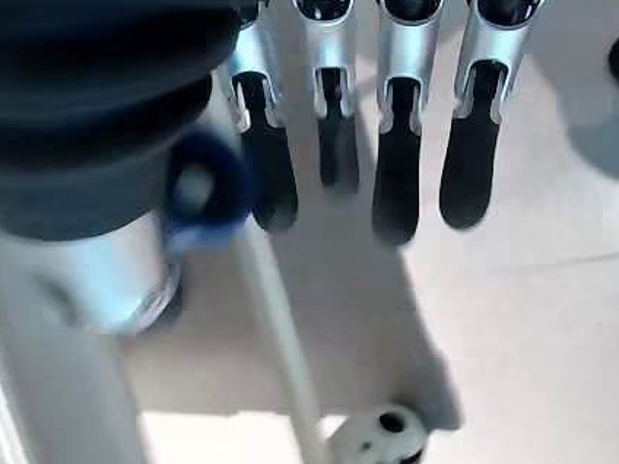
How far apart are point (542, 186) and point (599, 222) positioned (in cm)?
7.4

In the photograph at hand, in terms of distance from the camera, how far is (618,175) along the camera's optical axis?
0.493 metres

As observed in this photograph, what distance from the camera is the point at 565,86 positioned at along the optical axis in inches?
19.68

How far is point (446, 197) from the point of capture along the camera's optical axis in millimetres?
130

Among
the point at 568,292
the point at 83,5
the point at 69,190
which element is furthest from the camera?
the point at 568,292

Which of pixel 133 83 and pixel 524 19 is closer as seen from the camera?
pixel 133 83

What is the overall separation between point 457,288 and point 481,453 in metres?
0.226

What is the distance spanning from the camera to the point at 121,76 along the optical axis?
6.3 cm

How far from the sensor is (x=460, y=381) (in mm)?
610

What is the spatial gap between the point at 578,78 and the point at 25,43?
1.873ft

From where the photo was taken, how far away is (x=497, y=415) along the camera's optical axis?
0.595m

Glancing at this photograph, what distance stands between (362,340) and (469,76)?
58.6cm

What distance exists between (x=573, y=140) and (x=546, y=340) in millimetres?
244

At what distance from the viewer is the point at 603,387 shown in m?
0.532

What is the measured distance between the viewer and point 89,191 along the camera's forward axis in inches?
3.66

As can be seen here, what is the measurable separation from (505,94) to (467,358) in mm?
543

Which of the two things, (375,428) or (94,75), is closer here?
(94,75)

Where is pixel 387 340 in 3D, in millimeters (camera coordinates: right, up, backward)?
(111, -154, -650)

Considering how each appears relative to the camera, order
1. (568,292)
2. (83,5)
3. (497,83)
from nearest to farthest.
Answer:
(83,5) → (497,83) → (568,292)

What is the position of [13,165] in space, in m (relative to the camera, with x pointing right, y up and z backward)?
(-0.043, 0.010, -0.072)

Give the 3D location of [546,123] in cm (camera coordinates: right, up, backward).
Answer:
(27.7, 12.7, -51.5)

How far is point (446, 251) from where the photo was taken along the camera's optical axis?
0.589 metres

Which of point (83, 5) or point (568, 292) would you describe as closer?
point (83, 5)
